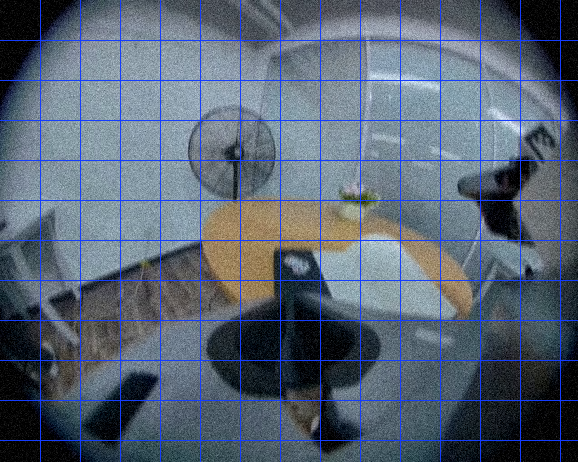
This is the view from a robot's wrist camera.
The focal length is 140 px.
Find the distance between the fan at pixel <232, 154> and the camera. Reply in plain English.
That's 102.6 centimetres.
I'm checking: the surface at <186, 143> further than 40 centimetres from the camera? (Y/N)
Y
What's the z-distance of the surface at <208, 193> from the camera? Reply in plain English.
It's about 128.8 centimetres away.
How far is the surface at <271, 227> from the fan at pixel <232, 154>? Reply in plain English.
Roughly 100.2 centimetres.
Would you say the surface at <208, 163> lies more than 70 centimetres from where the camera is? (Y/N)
Y
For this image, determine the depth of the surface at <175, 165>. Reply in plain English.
Roughly 92.4 centimetres from the viewpoint.
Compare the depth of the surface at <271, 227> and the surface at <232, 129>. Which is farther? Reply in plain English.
The surface at <232, 129>, by depth.
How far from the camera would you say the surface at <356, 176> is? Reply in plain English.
Looks like 94.4 centimetres.
